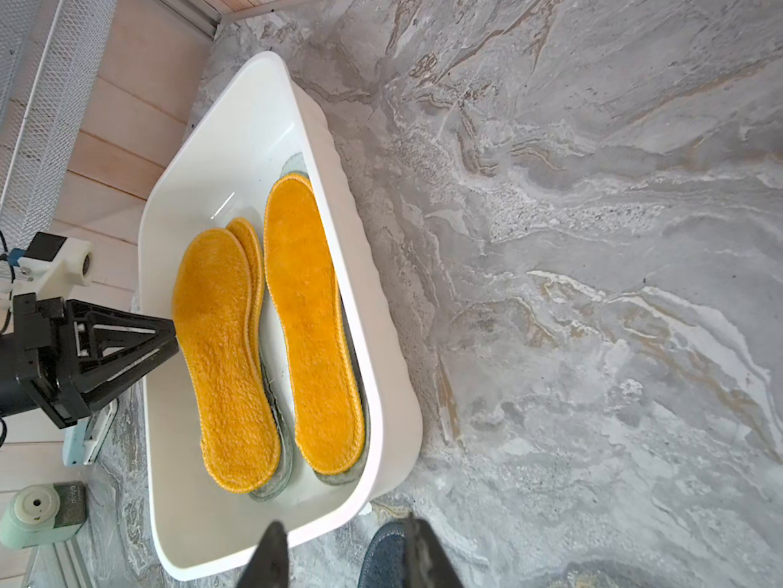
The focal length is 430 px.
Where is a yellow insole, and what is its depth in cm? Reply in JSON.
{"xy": [304, 289], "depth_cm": 33.9}
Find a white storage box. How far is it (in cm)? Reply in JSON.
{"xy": [261, 135], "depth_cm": 42.4}
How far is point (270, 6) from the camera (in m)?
0.536
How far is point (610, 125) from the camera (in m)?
0.240
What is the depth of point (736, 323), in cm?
19.2
